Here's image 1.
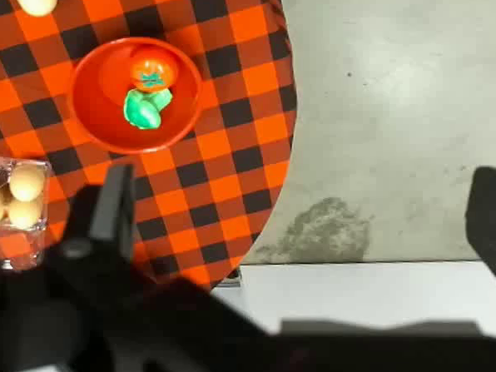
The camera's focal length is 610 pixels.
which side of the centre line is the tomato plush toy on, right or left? Left.
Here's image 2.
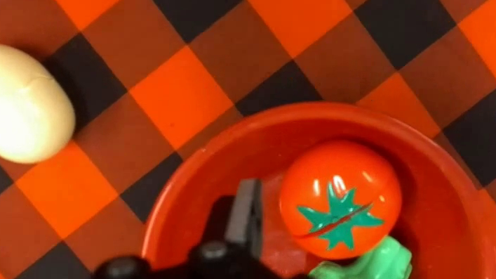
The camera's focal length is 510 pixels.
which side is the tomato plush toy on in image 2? Right.
